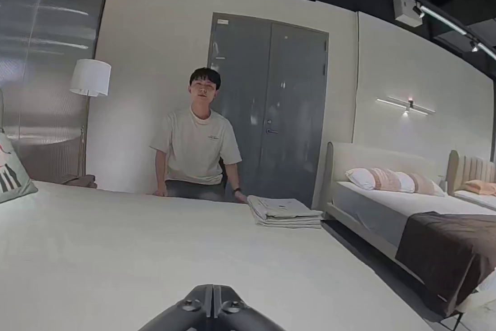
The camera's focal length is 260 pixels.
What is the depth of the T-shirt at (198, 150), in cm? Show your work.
Physical span ≈ 50.7 cm
Edge pixels: (178, 111), (216, 184)
Apparent span = √((216 - 178)² + (184 - 111)²) = 82 px
Depth = focal length × physical span / apparent span = 260 × 50.7 / 82 = 160.8 cm
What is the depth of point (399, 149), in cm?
292.6
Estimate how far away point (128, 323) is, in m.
0.406
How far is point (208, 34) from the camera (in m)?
2.638
